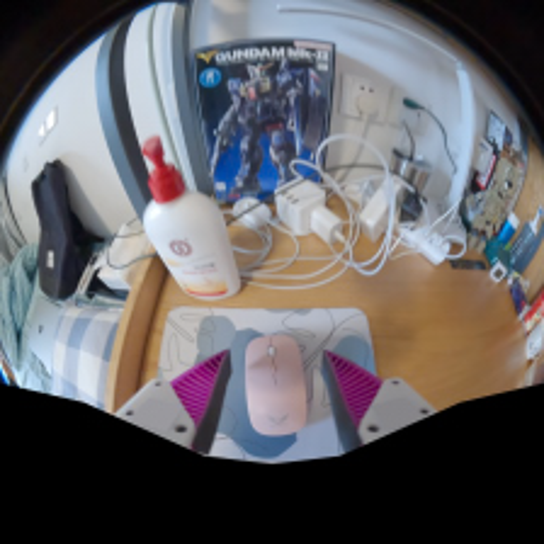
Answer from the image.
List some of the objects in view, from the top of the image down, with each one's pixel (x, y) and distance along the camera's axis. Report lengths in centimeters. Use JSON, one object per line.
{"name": "white power adapter", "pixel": [302, 207], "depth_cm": 29.2}
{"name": "white power adapter", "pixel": [251, 212], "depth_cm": 35.0}
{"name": "white power adapter", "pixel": [375, 214], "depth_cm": 26.4}
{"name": "white pump bottle", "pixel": [188, 231], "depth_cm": 17.0}
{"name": "white power strip", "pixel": [431, 246], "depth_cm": 28.0}
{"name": "mouse pad", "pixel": [190, 336], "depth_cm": 24.7}
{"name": "pink computer mouse", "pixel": [275, 380], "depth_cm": 18.5}

